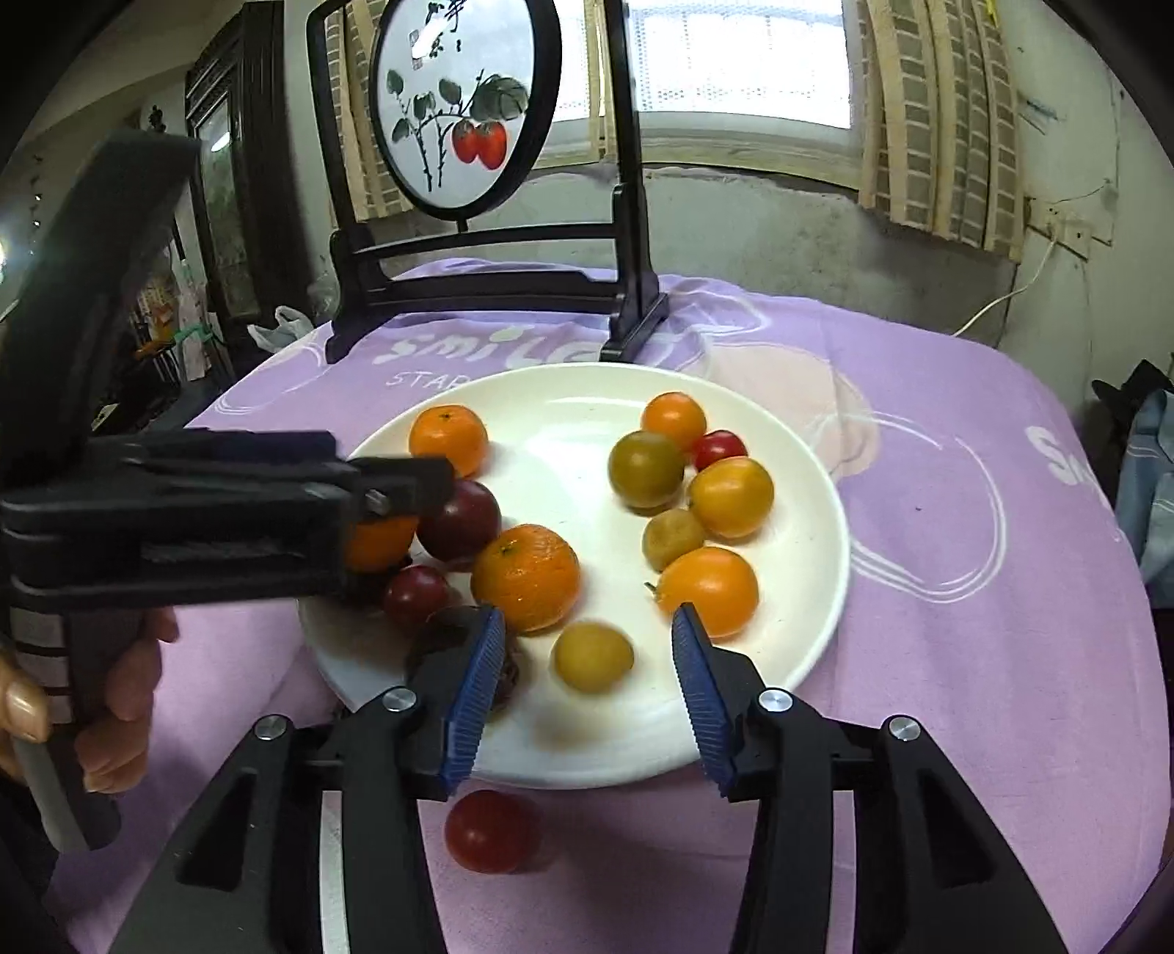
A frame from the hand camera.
Pushing the yellow-green cherry tomato at (593, 655) to the plate at (573, 412) moves it, in depth from the camera, farther
For the red tomato at (490, 830) to end up where the yellow-green cherry tomato at (593, 655) is, the camera-frame move is 0.032 meters to the right, 0.050 meters up and 0.038 meters forward.
In image terms, the vertical direction the plate at (573, 412) must move to reach the yellow-green cherry tomato at (593, 655) is down.
